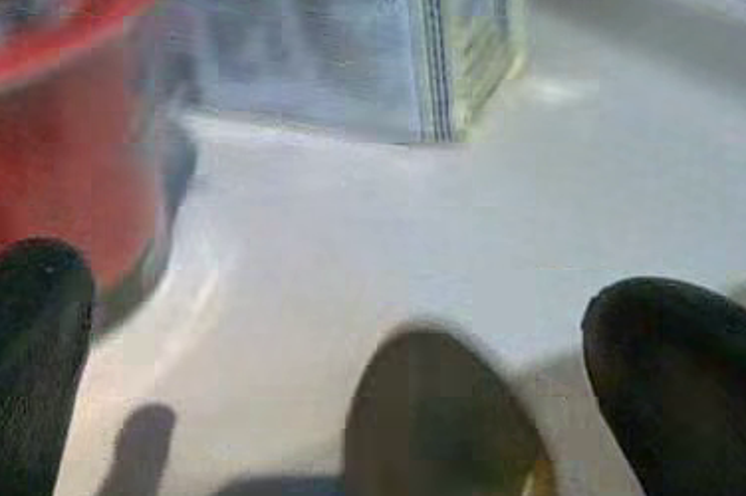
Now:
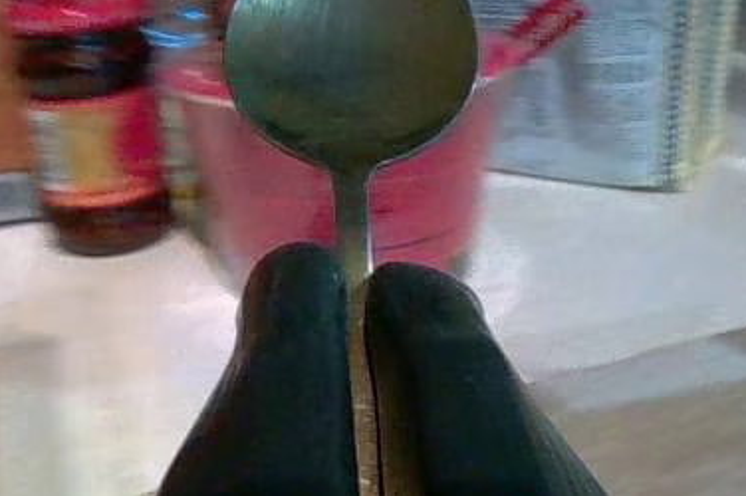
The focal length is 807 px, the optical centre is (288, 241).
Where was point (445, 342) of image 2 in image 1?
on the gripper
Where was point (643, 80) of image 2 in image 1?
[392, 0]
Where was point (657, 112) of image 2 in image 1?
[415, 42]
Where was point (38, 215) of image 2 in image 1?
out of view
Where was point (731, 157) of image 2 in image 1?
[537, 83]
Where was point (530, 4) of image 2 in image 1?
out of view
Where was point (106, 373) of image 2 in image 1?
out of view
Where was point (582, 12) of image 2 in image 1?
out of view
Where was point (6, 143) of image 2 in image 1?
out of view
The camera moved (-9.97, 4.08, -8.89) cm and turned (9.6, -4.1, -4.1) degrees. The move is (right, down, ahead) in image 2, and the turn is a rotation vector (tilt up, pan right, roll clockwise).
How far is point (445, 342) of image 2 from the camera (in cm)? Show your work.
Same point in image 1: it moves with the camera, so can't triangulate
Estimated depth ≈ 7.7 cm
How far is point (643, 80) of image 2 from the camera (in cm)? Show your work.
Same point in image 1: (392, 0)
Lens distortion: small
Corrected for the turn = (392, 0) rotated by (-9.6, 4.1, 4.1) degrees = (459, 149)
Disparity in x = 459 − 643 = -184 px
Pixels from centre = 459 − 288 = 171 px
Depth = (focal length × move right − pixels from centre × move ahead) ÷ disparity = (807 × (-9.97) − 171 × (-8.89)) ÷ (-184) = (-8045.79 − (-1520.19)) ÷ (-184) = -6525.6 ÷ (-184) = 35.5 cm
